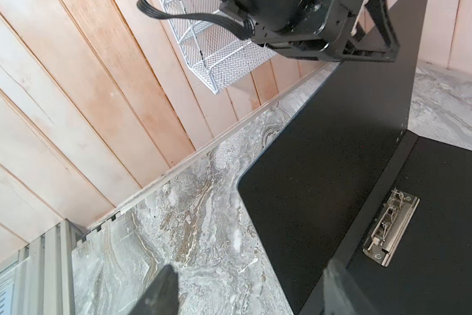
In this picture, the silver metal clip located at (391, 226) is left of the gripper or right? It's right for the silver metal clip located at (391, 226).
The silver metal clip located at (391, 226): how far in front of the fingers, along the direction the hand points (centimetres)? 19.3 centimetres or so.
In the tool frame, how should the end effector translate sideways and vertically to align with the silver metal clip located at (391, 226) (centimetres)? In the end effector's frame, pointing the fingers straight at the silver metal clip located at (391, 226) calls for a shift of 18.6 centimetres right and 18.4 centimetres down.
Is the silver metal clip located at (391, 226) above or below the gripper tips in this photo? In the photo, the silver metal clip located at (391, 226) is above the gripper tips.
